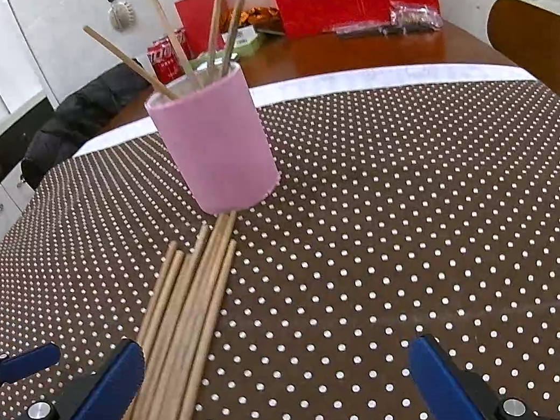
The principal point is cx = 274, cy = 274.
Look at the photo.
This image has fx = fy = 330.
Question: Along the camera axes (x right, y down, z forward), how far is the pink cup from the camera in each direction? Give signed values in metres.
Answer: -0.047, -0.084, 0.226

